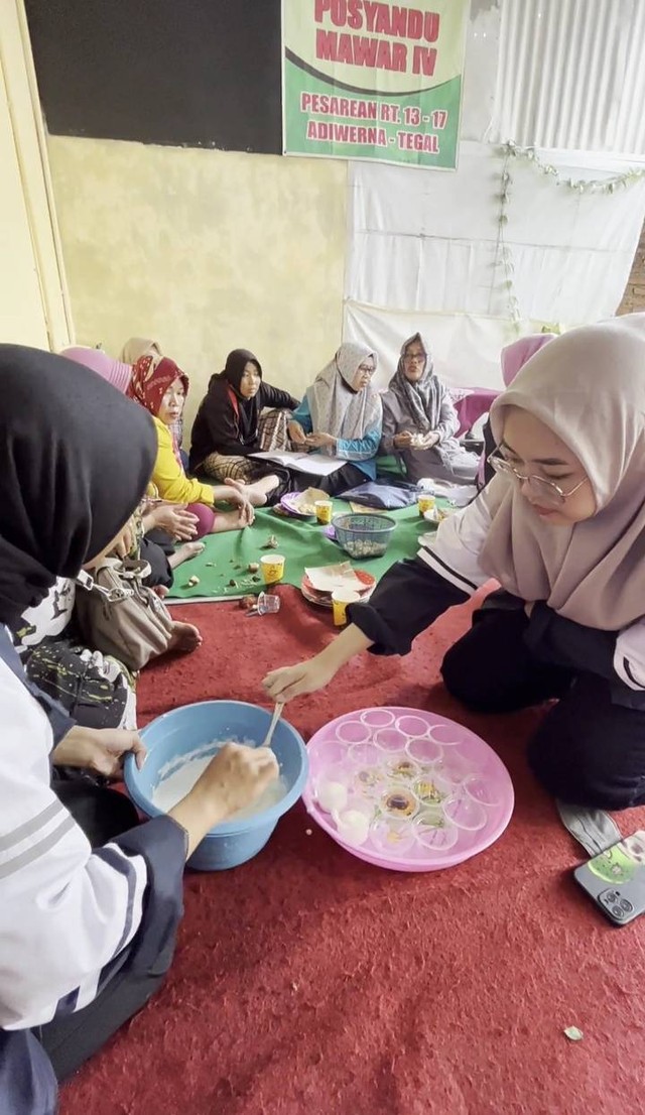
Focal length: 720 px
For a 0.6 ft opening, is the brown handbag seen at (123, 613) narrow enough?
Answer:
nope
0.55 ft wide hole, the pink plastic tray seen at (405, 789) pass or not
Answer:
nope
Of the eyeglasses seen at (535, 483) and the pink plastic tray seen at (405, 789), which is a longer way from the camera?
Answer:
The pink plastic tray is the more distant one.
